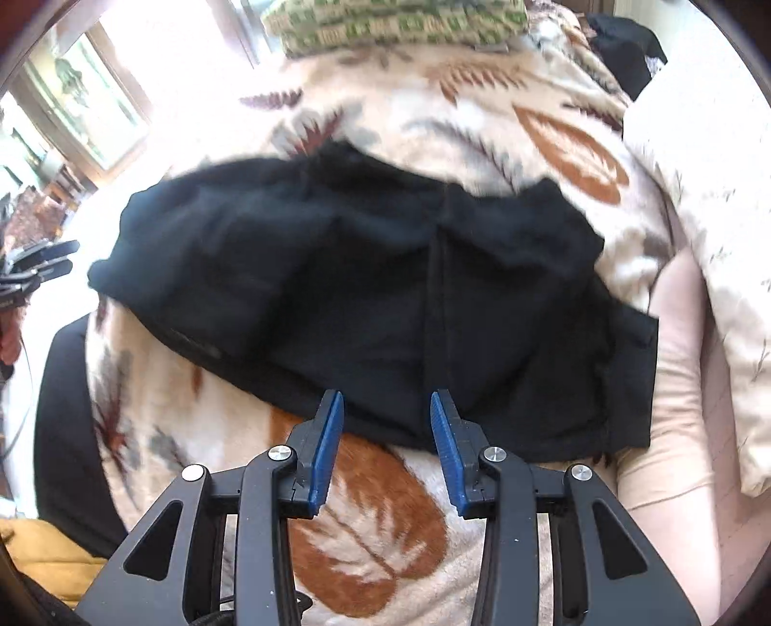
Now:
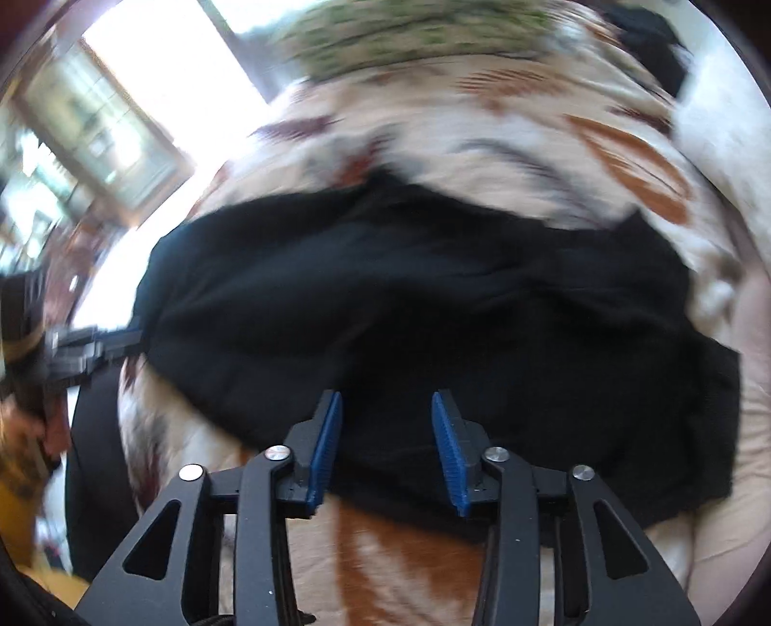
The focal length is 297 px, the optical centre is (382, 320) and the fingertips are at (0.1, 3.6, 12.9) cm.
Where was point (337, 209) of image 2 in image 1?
[294, 173]
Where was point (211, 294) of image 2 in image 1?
[178, 248]
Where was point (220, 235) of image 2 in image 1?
[189, 194]
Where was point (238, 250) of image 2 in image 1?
[204, 208]
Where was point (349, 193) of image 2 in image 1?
[306, 159]
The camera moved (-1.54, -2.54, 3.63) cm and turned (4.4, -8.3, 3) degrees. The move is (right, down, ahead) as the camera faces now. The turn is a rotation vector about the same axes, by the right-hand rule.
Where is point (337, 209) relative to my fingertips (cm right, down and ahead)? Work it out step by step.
Same point in image 1: (294, 173)
Lens distortion: too large to triangulate
Depth ≈ 21.2 cm
Right of the camera ≈ -3.5 cm
Down from the camera ≈ -8.4 cm
From the fingertips = (right, down, depth) − fingertips = (-3.5, -8.4, 21.2) − (0.1, 3.6, 12.9) = (-3.6, -12.0, 8.3) cm
If I closed now, would that point be between the fingertips? no
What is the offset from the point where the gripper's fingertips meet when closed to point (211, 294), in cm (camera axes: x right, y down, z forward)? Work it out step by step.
Same point in image 1: (178, 248)
Lens distortion: too large to triangulate
Depth ≈ 22.4 cm
Right of the camera ≈ -14.7 cm
Down from the camera ≈ -2.3 cm
From the fingertips = (right, down, depth) − fingertips = (-14.7, -2.3, 22.4) − (0.1, 3.6, 12.9) = (-14.8, -5.9, 9.5) cm
If I closed now, would that point be between the fingertips? no
